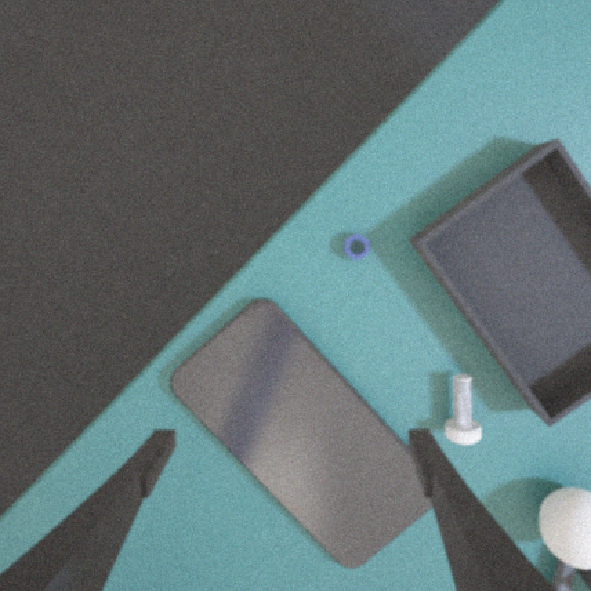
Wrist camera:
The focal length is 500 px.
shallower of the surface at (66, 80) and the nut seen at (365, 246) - The nut seen at (365, 246).
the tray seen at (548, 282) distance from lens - 0.270 metres.
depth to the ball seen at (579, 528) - 0.260 metres.
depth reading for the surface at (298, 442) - 0.286 metres.
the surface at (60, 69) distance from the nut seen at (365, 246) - 0.819 metres.
